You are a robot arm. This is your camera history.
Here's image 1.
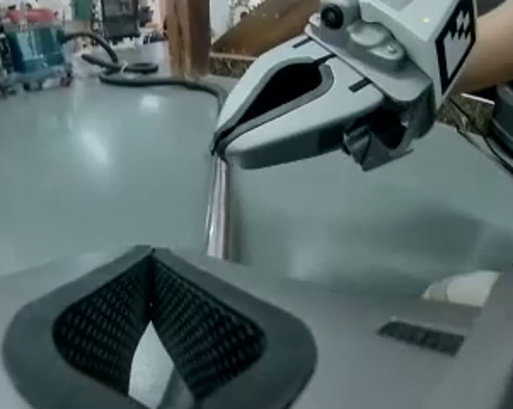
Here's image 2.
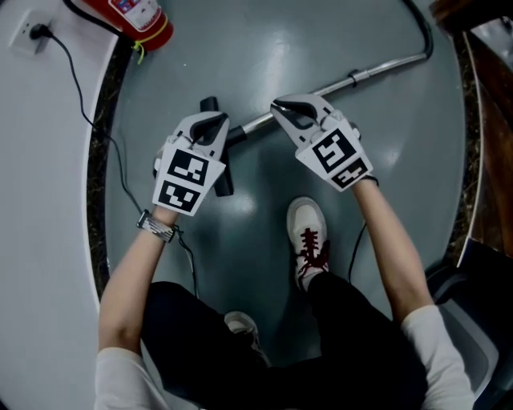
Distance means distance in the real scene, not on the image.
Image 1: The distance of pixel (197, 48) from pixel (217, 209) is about 97.7 cm.
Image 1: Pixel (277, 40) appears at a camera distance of 94.2 cm.
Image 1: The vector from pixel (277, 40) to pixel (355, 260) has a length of 91.4 cm.
